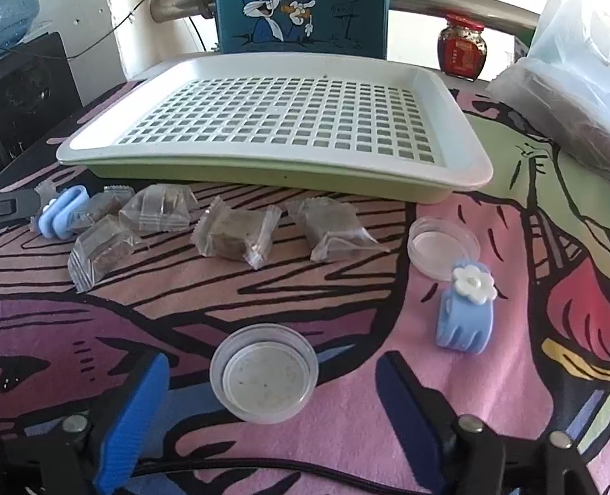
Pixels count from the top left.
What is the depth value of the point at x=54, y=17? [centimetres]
39.2 cm
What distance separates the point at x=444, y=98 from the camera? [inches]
10.6 in
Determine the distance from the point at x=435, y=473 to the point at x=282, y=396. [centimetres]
7.3 cm
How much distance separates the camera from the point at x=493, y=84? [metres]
0.366 m
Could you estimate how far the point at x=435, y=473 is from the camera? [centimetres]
6.3 cm
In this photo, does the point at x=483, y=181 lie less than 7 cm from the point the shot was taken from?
no
